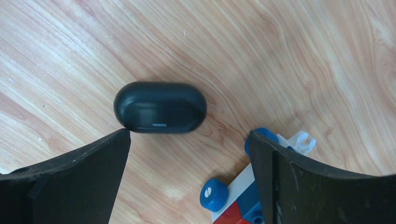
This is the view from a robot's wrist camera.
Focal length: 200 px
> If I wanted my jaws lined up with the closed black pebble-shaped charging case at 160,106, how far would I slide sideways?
Left: 19 mm.
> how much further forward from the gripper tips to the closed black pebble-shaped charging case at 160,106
10 mm.
